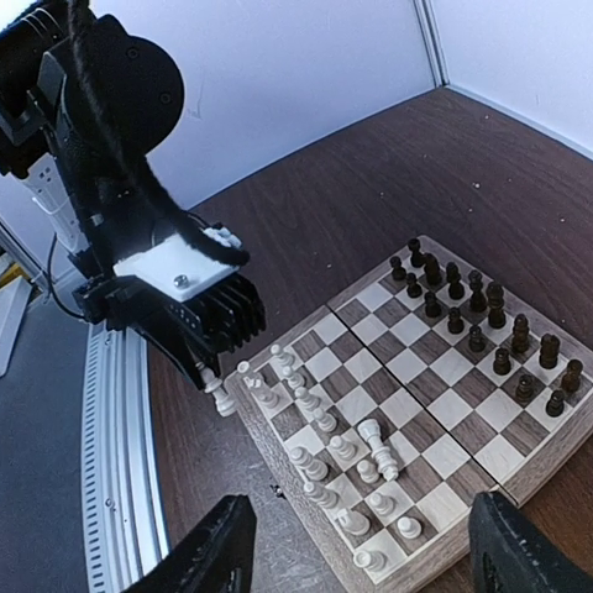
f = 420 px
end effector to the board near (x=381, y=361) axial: 27cm
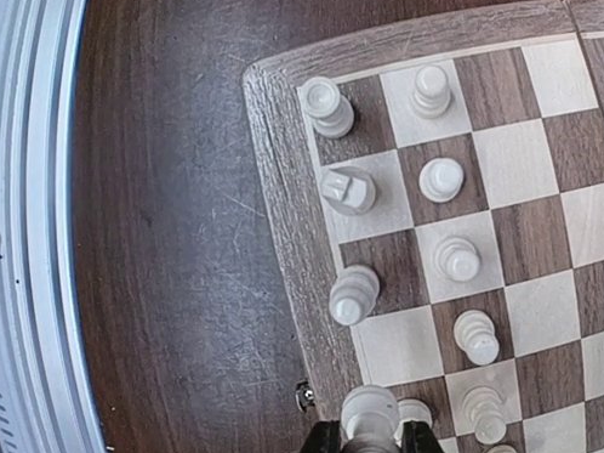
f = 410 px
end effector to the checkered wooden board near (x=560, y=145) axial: 9cm
